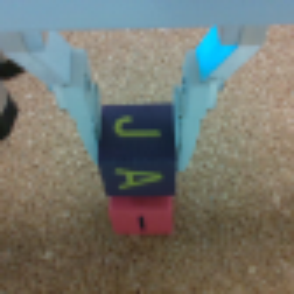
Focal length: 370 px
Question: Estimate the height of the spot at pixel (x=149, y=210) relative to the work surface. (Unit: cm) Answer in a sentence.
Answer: Relative to the work surface, the height of the spot at pixel (x=149, y=210) is 3.3 centimetres.

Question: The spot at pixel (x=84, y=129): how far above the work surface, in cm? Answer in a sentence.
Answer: The spot at pixel (x=84, y=129) is 8.3 centimetres above the work surface.

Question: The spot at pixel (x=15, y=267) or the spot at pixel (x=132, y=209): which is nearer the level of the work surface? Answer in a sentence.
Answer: Of the spot at pixel (x=15, y=267) and the spot at pixel (x=132, y=209), the spot at pixel (x=15, y=267) is lower.

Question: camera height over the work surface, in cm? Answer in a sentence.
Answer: The lens's height over the work surface is 21.2 centimetres.

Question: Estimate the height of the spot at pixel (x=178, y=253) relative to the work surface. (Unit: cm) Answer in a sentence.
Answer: Measured up from the work surface, the spot at pixel (x=178, y=253) is at 0.0 centimetres.

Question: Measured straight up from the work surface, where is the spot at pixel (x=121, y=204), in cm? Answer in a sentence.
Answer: Measured up from the work surface, the spot at pixel (x=121, y=204) is at 3.4 centimetres.

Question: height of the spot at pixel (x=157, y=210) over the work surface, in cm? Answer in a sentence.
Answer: Relative to the work surface, the height of the spot at pixel (x=157, y=210) is 3.3 centimetres.

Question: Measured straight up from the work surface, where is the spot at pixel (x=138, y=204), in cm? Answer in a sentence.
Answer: Measured up from the work surface, the spot at pixel (x=138, y=204) is at 3.5 centimetres.

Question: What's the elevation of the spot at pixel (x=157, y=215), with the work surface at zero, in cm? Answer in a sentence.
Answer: Measured up from the work surface, the spot at pixel (x=157, y=215) is at 2.8 centimetres.

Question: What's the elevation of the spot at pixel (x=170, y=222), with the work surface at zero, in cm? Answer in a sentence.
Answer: The spot at pixel (x=170, y=222) is 1.9 centimetres above the work surface.

